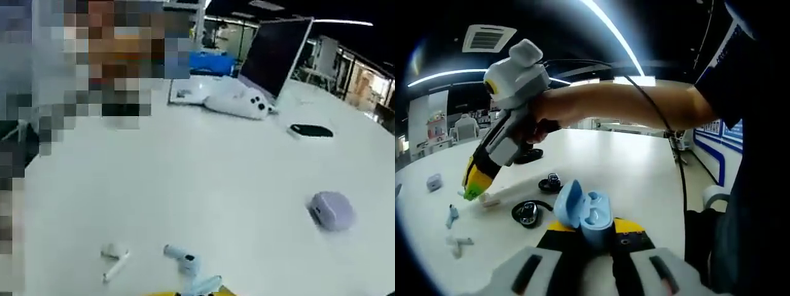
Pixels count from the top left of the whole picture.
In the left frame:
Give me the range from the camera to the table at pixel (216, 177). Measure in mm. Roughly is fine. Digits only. 250
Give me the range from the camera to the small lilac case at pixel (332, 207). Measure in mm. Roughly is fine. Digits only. 191
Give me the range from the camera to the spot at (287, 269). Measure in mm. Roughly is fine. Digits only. 146
